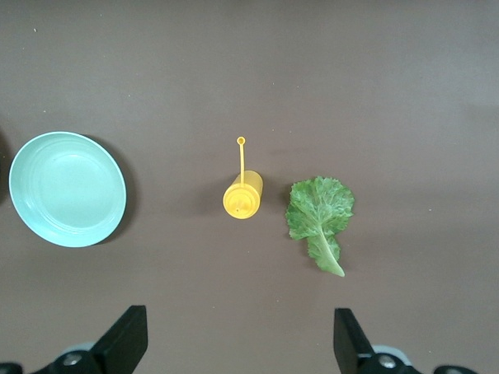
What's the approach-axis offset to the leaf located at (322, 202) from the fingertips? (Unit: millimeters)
374 mm

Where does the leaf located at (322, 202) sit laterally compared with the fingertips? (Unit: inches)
4.4 in right

